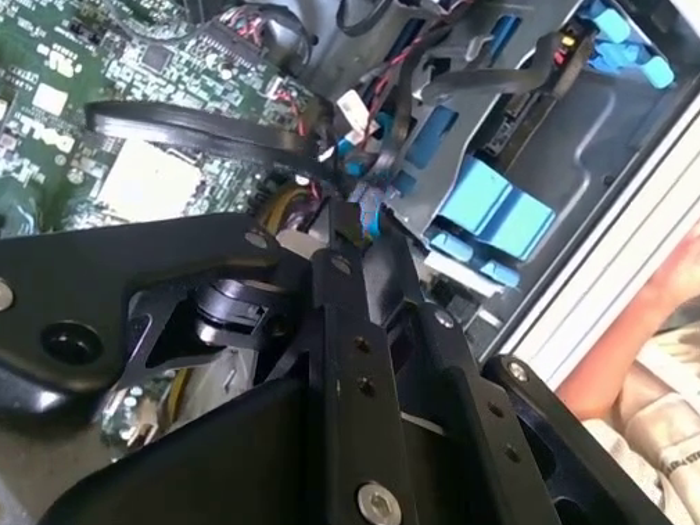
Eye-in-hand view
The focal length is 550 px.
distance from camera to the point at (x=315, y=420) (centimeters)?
7.6 cm.
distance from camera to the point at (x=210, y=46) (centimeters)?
29.0 cm.
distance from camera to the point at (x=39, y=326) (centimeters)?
6.7 cm.
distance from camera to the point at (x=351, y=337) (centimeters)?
9.2 cm.
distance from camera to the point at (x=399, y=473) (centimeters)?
7.0 cm.
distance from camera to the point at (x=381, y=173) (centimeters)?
24.6 cm.
